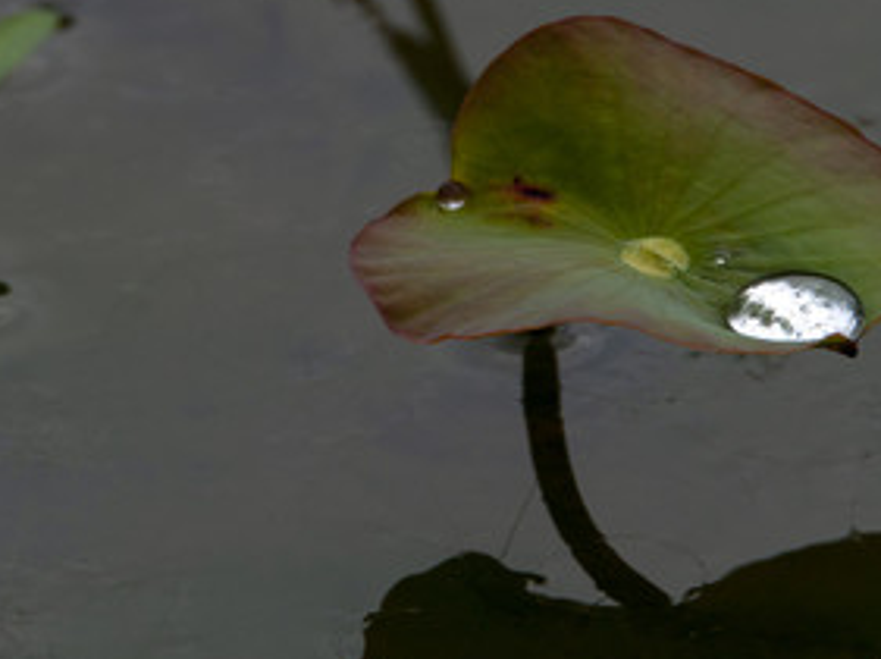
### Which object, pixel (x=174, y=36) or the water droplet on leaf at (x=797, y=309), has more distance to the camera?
pixel (x=174, y=36)

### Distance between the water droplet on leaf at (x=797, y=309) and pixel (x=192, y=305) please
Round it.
approximately 5 inches

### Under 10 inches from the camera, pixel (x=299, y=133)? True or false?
false

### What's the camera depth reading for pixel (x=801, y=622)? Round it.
approximately 20 inches

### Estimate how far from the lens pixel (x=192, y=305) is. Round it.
approximately 22 inches

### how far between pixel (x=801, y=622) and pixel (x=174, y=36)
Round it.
approximately 8 inches

